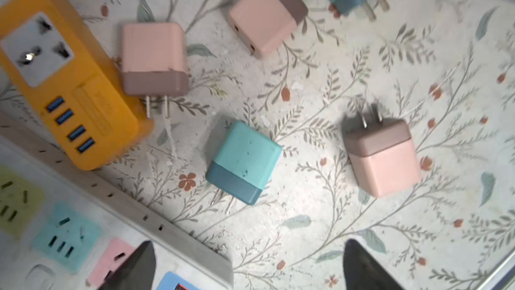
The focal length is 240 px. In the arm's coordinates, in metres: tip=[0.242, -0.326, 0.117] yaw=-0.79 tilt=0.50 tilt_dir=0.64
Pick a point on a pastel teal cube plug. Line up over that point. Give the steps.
Pastel teal cube plug: at (239, 172)
Where the gripper would land: (239, 195)
Error right in the image ≈ 0.000 m
Error up in the image ≈ 0.016 m
Image right, in the arm's axes = (cos(yaw), sin(yaw)) = (cos(-0.79), sin(-0.79)) = (0.704, -0.710)
Image up, in the arm's axes = (-sin(yaw), cos(yaw)) = (0.710, 0.704)
Move = error right * image right + error up * image up = 0.000 * (0.704, -0.710) + 0.016 * (0.710, 0.704) = (0.011, 0.011) m
New position = tip + move = (0.242, -0.326) + (0.011, 0.011) = (0.253, -0.315) m
Distance to move = sqrt(0.011^2 + 0.011^2) = 0.016 m
Already lined up (within 0.02 m)? 0.016 < 0.02, so yes
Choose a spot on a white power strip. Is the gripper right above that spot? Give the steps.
White power strip: at (1, 257)
Where the gripper would land: (239, 195)
Error right in the image ≈ -0.156 m
Error up in the image ≈ -0.034 m
Image right, in the arm's axes = (cos(yaw), sin(yaw)) = (cos(-0.79), sin(-0.79)) = (0.704, -0.710)
Image up, in the arm's axes = (-sin(yaw), cos(yaw)) = (0.710, 0.704)
Move = error right * image right + error up * image up = -0.156 * (0.704, -0.710) + (-0.034) * (0.710, 0.704) = (-0.134, 0.087) m
New position = tip + move = (0.242, -0.326) + (-0.134, 0.087) = (0.108, -0.239) m
Distance to move = sqrt((-0.134)^2 + 0.087^2) = 0.160 m
Lined up (within 0.02 m)? 0.160 >= 0.02, so no
